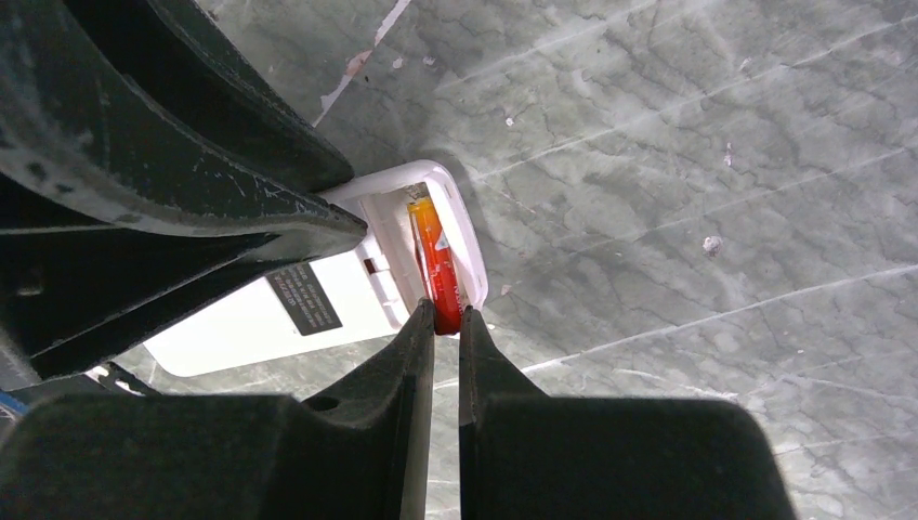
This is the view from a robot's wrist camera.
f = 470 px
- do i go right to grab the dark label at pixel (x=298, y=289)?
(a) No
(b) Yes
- a
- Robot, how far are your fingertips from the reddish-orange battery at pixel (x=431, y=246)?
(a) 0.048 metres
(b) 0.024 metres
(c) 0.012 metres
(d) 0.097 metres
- b
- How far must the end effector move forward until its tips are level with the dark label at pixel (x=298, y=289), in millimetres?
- 11 millimetres.
